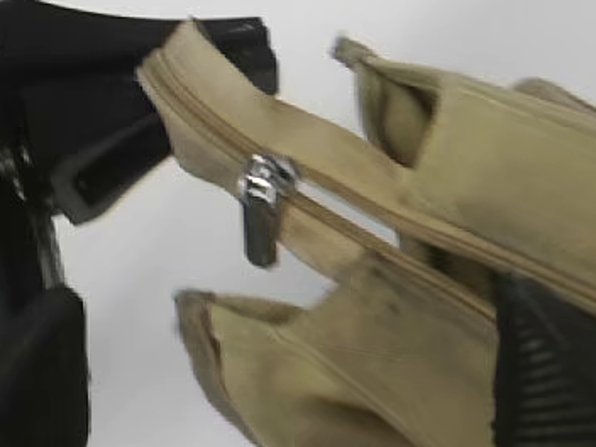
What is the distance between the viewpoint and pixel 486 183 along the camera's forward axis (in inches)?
8.16

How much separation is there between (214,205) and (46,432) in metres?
0.394

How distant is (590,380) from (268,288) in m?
0.367

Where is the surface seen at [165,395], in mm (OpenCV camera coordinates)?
(-72, 93, 460)

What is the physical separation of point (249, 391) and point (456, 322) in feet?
0.202

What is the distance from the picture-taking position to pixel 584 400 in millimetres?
89

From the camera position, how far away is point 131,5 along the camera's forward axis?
2.015ft

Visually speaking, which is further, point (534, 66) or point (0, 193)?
point (534, 66)

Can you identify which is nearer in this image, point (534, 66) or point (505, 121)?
point (505, 121)

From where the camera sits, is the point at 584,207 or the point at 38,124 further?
the point at 38,124

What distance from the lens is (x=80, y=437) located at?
11.6 centimetres

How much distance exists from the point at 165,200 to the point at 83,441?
15.94 inches

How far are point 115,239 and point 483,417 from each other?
0.370m

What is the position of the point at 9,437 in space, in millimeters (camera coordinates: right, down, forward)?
(-31, 23, 92)

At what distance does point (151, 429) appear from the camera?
45.5 centimetres

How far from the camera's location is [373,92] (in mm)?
247

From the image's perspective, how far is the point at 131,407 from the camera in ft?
1.534

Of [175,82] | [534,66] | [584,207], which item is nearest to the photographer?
[584,207]

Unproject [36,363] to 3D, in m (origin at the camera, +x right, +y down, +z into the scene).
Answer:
(-0.031, 0.016, 0.098)

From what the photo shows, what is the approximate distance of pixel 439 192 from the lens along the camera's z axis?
0.709 ft

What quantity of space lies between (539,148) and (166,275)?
0.326 meters

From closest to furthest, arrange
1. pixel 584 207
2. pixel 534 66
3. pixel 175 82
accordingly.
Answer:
pixel 584 207
pixel 175 82
pixel 534 66

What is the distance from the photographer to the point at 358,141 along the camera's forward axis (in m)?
0.235
